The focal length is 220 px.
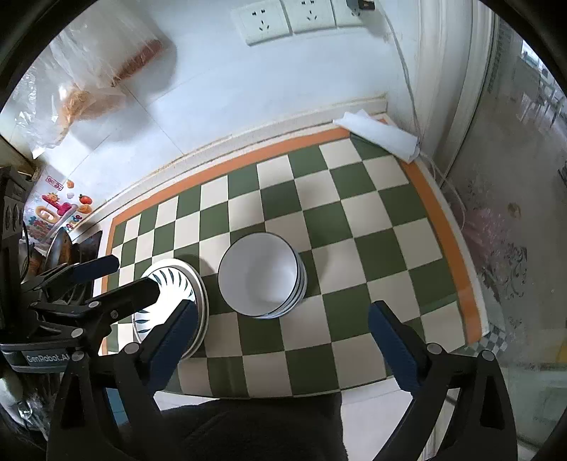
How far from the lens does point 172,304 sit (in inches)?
15.79

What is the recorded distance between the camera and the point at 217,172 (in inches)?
20.50

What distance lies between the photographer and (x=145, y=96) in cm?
33.2

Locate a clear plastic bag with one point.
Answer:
(88, 78)

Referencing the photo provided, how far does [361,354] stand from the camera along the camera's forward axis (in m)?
0.292

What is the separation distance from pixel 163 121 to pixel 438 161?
67.9 centimetres

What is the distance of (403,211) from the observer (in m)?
0.359

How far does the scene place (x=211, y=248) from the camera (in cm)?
43.8

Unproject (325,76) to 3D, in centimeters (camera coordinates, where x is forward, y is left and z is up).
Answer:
(37.8, -9.5, 36.2)

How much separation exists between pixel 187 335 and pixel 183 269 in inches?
13.03

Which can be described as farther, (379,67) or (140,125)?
(140,125)

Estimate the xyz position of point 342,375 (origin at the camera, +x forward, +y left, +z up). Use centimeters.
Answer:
(28.6, -9.4, -21.0)

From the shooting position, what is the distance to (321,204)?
40.9 cm

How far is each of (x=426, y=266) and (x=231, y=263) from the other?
0.316 metres

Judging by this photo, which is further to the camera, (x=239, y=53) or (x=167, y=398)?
(x=167, y=398)

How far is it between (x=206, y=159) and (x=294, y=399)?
585mm

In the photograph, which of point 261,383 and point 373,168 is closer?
point 261,383

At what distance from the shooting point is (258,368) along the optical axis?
12.72 inches
